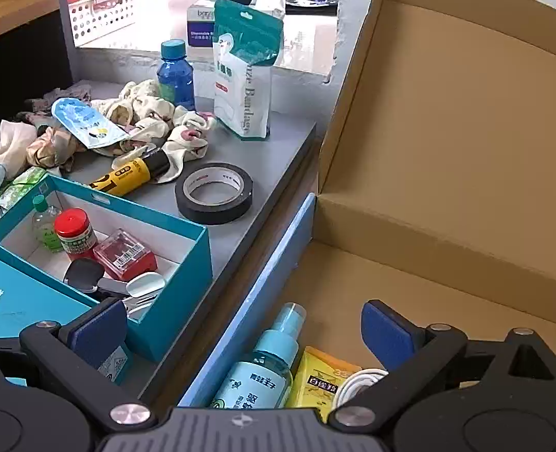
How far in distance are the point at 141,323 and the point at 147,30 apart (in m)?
0.609

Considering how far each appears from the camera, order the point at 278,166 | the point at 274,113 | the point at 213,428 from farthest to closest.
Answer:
the point at 274,113 > the point at 278,166 > the point at 213,428

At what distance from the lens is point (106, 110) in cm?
40.2

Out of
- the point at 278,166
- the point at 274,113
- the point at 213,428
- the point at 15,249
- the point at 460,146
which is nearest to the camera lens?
the point at 213,428

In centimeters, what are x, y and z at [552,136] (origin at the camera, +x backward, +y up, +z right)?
(-29.6, 8.3, 27.2)

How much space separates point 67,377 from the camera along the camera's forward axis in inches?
2.42

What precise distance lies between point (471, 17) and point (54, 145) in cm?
46.8

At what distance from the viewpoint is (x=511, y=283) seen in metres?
0.296

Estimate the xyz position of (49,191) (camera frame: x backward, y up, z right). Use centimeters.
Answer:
(-28.2, 2.8, -19.4)

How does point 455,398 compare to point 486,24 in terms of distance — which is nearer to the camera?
point 455,398

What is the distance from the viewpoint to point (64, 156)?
1.164 feet

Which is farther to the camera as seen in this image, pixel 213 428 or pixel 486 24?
pixel 486 24

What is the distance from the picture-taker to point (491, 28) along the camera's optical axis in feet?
1.068

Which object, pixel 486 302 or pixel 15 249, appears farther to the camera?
pixel 486 302

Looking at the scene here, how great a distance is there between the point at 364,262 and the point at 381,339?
23.6 cm

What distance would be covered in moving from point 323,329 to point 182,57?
0.331 meters

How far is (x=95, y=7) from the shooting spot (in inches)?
21.03

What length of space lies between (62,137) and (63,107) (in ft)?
0.194

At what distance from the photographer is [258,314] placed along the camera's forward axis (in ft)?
0.874

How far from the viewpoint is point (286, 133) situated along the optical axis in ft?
1.434

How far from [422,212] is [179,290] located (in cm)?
20.6

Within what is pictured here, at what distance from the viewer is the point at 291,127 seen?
1.470 feet

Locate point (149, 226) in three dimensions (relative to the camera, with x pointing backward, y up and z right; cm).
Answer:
(-27.0, 0.0, -9.4)
